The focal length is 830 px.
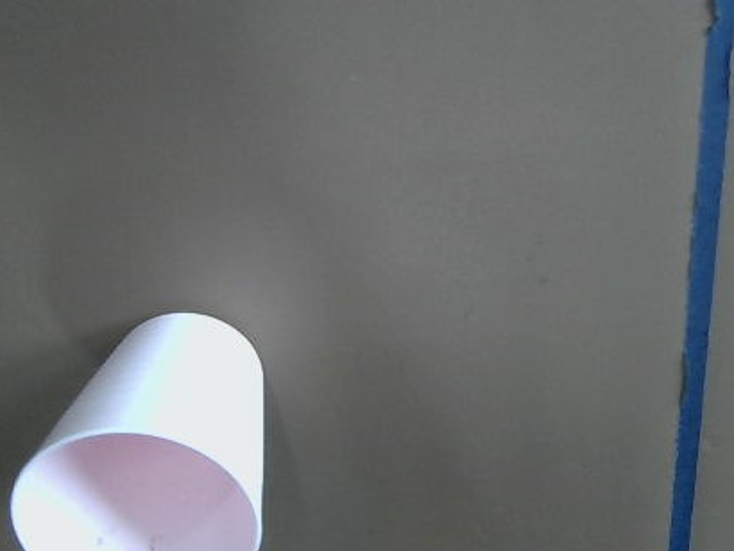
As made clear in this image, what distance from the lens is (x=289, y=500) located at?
377mm

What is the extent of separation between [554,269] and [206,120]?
5.55 inches

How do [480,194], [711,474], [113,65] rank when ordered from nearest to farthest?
[113,65] < [480,194] < [711,474]

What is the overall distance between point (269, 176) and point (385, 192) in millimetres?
42

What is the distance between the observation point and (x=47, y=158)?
29.9 centimetres

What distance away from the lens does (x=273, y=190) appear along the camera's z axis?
30.3 cm

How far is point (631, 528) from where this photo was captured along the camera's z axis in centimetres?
38.5

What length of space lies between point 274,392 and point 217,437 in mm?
83

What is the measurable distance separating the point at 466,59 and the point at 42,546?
0.701 ft

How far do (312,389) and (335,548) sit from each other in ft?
0.298

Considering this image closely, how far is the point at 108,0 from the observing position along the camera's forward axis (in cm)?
27.1

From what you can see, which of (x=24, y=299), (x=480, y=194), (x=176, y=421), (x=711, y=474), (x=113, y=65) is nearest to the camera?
(x=176, y=421)

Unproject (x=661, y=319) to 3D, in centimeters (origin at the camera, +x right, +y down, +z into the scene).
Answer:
(11.9, 1.8, 32.8)

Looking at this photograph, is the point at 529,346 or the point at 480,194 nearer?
the point at 480,194

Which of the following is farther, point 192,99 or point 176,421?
point 192,99

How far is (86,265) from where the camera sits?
0.320 m

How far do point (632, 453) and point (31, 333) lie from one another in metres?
0.256

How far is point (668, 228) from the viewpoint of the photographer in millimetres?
308

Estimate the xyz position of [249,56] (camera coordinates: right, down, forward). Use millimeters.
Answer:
(-40, -74, 279)

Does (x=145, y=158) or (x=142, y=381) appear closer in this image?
(x=142, y=381)

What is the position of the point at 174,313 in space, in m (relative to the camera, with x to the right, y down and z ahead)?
(-0.074, 0.015, 0.329)

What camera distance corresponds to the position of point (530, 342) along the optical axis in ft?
1.096

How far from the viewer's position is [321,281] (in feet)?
1.057
